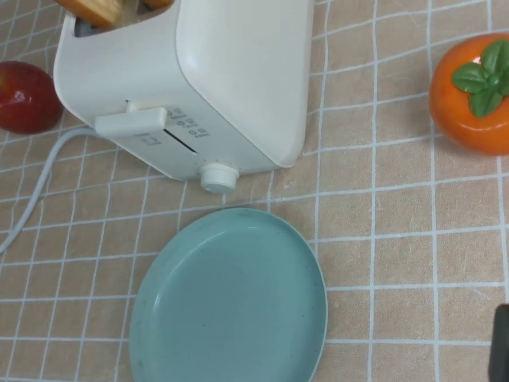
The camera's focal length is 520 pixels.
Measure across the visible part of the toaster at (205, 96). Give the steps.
Actual size ≈ 18.3 cm
Edges: (59, 96), (307, 96)
Size in pixels = 307 - 59 = 248 px
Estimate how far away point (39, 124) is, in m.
0.60
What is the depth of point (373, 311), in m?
0.39
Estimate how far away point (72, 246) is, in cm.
54.7
